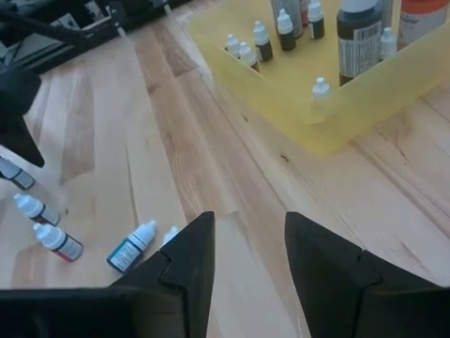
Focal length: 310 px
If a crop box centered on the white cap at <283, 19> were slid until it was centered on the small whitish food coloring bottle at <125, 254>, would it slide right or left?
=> left
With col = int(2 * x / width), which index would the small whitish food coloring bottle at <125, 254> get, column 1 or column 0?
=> column 0
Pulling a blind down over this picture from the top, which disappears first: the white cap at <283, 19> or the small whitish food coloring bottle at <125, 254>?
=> the white cap
